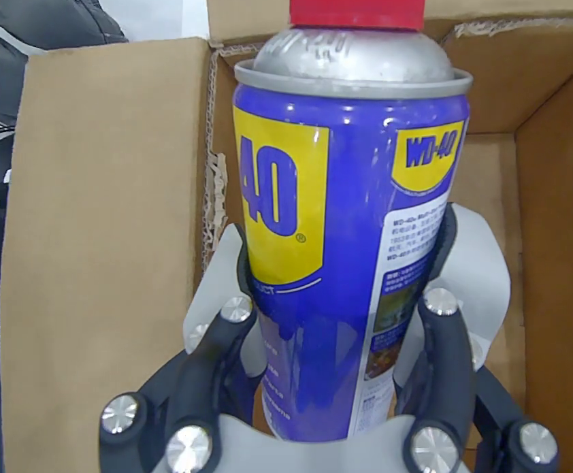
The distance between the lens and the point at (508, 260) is 10.6 in.
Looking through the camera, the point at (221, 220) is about 7.5 in away.
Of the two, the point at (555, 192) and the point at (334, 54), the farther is the point at (555, 192).
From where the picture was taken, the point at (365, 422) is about 4.7 in away.
